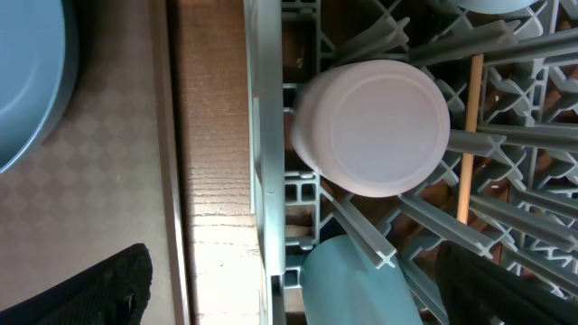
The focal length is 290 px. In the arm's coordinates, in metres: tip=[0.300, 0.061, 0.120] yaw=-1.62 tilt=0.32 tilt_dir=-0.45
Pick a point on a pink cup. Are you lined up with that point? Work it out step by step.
Pink cup: at (375, 126)
Going straight down, the gripper lands at: (277, 233)
Gap right in the image ≈ 0.039 m
Gap up in the image ≈ 0.045 m
Image right, in the arm's axes = (cos(yaw), sin(yaw)) = (cos(-1.62), sin(-1.62)) = (-0.049, -0.999)
Image up, in the arm's axes = (-sin(yaw), cos(yaw)) = (0.999, -0.049)
Move = gap right × image right + gap up × image up = 0.039 × (-0.049, -0.999) + 0.045 × (0.999, -0.049) = (0.043, -0.041) m
Goal = tip + move = (0.300, 0.061) + (0.043, -0.041) = (0.343, 0.020) m
Distance to move = √(0.043² + (-0.041)²) = 0.059 m
Lined up (within 0.02 m)? 0.059 ≥ 0.02, so no
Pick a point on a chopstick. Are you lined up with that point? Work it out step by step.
Chopstick: at (471, 101)
Going straight down, the gripper lands at: (277, 233)
Gap right in the image ≈ 0.140 m
Gap up in the image ≈ 0.062 m
Image right, in the arm's axes = (cos(yaw), sin(yaw)) = (cos(-1.62), sin(-1.62)) = (-0.049, -0.999)
Image up, in the arm's axes = (-sin(yaw), cos(yaw)) = (0.999, -0.049)
Move = gap right × image right + gap up × image up = 0.140 × (-0.049, -0.999) + 0.062 × (0.999, -0.049) = (0.055, -0.143) m
Goal = tip + move = (0.300, 0.061) + (0.055, -0.143) = (0.355, -0.082) m
Distance to move = √(0.055² + (-0.143)²) = 0.153 m
Lined up (within 0.02 m)? 0.153 ≥ 0.02, so no
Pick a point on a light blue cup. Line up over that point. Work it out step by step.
Light blue cup: at (361, 280)
Going straight down, the gripper lands at: (277, 233)
Gap right in the image ≈ 0.051 m
Gap up in the image ≈ -0.043 m
Image right, in the arm's axes = (cos(yaw), sin(yaw)) = (cos(-1.62), sin(-1.62)) = (-0.049, -0.999)
Image up, in the arm's axes = (-sin(yaw), cos(yaw)) = (0.999, -0.049)
Move = gap right × image right + gap up × image up = 0.051 × (-0.049, -0.999) + (-0.043) × (0.999, -0.049) = (-0.045, -0.049) m
Goal = tip + move = (0.300, 0.061) + (-0.045, -0.049) = (0.255, 0.012) m
Distance to move = √((-0.045)² + (-0.049)²) = 0.067 m
Lined up before moving (within 0.02 m)? 0.067 ≥ 0.02, so no
